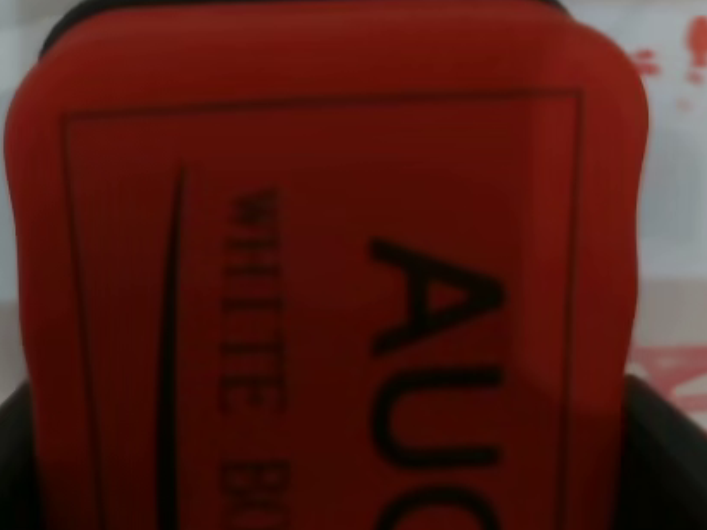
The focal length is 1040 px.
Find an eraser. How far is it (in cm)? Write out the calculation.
Location: (325, 308)
Edge pixels: (19, 279), (637, 279)
Size in the image = 637 − 19 = 618 px
Real size ≈ 5.1 cm
Distance from the camera = focal length × real size ÷ size in the image = 1040 × 5.1 ÷ 618 = 8.6 cm
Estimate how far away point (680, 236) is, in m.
0.114
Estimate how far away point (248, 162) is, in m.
0.083
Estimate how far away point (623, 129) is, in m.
0.083
